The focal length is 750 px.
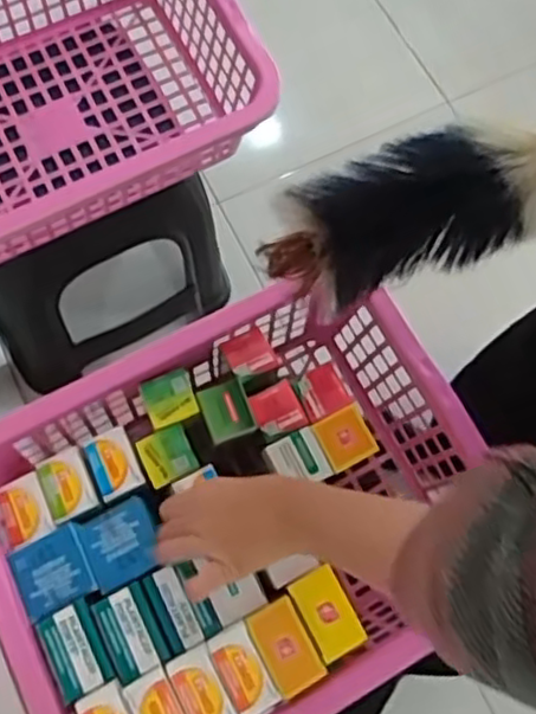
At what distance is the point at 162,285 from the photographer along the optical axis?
4.191 ft

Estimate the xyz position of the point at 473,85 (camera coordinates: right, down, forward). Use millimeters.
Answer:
(394, -524, 1413)

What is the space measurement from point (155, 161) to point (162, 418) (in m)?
0.242

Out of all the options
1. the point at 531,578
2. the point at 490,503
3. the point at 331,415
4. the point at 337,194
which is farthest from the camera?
the point at 331,415

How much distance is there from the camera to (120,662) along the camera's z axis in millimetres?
616

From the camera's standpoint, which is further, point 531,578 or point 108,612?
point 108,612

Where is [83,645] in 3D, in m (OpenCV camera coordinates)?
(-0.144, 0.216, 0.615)

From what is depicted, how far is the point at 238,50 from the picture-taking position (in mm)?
751

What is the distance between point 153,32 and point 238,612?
0.650 metres

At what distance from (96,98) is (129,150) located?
7.9 cm

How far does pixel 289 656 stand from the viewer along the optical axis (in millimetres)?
615

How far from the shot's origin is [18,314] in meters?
1.056

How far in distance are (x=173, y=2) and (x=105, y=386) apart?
47.3cm

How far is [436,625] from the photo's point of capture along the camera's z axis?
0.382 metres

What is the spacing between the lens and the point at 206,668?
0.610m

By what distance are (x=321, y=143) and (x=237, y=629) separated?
3.202ft

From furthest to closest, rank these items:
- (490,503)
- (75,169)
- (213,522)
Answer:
(75,169) → (213,522) → (490,503)

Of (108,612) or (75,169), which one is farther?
(75,169)

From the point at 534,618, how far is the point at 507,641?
0.099 ft

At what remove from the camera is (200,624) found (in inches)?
24.73

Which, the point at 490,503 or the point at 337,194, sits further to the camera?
the point at 337,194

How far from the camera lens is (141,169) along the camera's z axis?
2.303 feet

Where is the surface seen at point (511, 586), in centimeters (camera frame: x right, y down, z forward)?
(10.3, 9.4, 34.9)
